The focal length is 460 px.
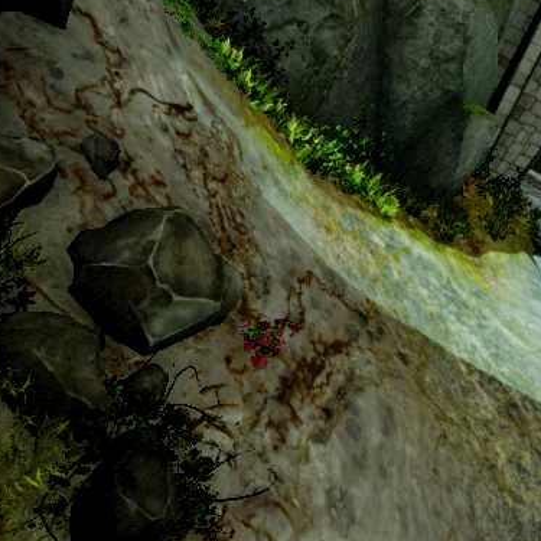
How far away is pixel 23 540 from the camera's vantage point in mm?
2603

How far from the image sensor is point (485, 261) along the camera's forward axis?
9.59 meters

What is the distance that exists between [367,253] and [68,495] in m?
5.03

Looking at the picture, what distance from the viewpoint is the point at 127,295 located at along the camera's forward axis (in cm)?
318

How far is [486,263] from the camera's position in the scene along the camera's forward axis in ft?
31.4

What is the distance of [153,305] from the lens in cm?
325

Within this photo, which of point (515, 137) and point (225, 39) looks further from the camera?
point (515, 137)

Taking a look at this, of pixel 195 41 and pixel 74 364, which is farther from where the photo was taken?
pixel 195 41

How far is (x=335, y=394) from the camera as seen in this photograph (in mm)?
4615

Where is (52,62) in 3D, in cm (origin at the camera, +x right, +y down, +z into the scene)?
(-191, -184, 408)

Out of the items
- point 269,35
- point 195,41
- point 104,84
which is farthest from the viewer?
point 269,35

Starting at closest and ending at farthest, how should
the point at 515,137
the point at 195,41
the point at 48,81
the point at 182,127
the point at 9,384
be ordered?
the point at 9,384 → the point at 48,81 → the point at 182,127 → the point at 195,41 → the point at 515,137

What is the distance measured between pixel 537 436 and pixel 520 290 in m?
4.06

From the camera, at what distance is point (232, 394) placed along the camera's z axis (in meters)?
3.86

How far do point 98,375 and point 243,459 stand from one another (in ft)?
4.46

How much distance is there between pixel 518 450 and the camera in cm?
572

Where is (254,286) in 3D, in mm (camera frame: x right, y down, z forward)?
(-149, 151, 4629)

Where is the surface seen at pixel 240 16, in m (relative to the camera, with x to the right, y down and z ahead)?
(-0.51, -4.37, 7.79)

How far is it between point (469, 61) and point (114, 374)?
9382 mm

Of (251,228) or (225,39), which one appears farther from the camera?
(225,39)

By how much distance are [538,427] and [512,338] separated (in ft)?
6.08

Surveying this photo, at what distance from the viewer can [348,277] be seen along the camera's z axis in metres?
6.00

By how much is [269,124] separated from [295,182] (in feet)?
3.87
